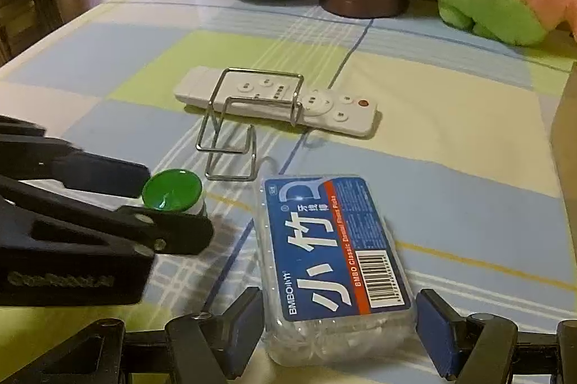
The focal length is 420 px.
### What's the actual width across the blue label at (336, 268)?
4.0 cm, roughly.

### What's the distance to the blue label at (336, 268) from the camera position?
14.0 cm, roughly.

